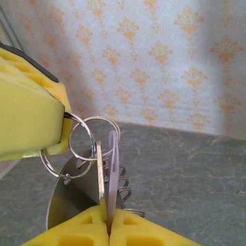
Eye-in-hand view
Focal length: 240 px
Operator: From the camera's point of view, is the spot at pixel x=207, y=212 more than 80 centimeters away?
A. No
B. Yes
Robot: A. No
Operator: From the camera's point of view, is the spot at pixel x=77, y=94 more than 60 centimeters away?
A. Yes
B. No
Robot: A. Yes
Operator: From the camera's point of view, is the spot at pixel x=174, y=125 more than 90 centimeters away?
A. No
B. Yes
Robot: A. No
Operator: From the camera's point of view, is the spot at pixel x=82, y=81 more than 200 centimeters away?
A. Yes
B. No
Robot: B. No
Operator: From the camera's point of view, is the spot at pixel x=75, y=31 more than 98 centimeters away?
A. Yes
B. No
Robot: B. No
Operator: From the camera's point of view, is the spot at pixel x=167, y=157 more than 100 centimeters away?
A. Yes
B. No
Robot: B. No
